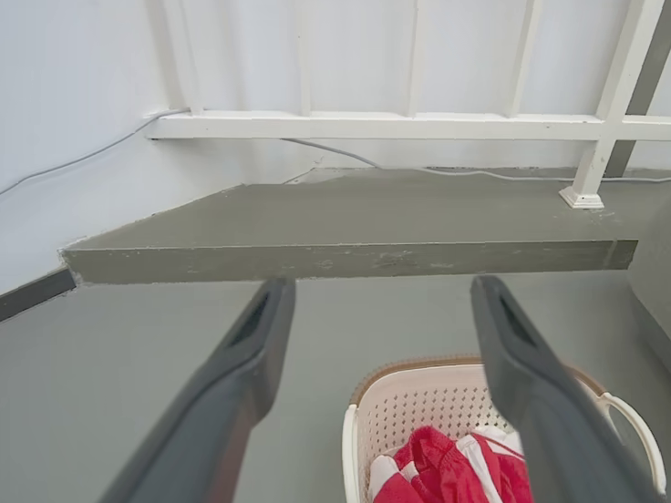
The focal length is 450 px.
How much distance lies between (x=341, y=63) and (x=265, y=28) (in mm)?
169

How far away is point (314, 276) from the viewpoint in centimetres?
83.5

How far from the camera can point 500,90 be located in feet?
3.136

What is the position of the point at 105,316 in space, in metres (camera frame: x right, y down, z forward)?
(-0.384, 0.109, 0.766)

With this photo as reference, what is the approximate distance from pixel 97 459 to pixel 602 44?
3.942 feet

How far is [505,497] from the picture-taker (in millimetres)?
419

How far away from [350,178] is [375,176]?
0.058 meters

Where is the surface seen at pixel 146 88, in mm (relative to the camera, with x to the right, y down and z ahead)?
(-315, -272, 770)

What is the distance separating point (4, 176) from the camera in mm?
676

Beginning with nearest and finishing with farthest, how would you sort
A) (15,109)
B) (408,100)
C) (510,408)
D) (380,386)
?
(510,408) → (380,386) → (15,109) → (408,100)

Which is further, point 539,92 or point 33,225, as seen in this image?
point 539,92

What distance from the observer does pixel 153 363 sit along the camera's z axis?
2.238ft

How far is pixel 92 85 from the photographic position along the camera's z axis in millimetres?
710

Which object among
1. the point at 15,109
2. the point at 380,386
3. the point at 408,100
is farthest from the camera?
the point at 408,100

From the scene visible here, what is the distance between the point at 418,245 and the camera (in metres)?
0.805

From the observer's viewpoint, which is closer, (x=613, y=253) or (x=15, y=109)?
(x=15, y=109)

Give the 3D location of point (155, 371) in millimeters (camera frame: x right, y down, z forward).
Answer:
(-265, 177, 670)

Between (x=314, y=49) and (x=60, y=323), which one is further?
(x=314, y=49)

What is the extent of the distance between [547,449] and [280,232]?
2.555 feet

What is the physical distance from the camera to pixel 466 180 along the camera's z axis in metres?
1.010

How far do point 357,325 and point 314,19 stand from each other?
0.608 meters

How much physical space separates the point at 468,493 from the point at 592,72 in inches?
38.40

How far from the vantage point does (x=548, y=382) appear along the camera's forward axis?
0.075 metres
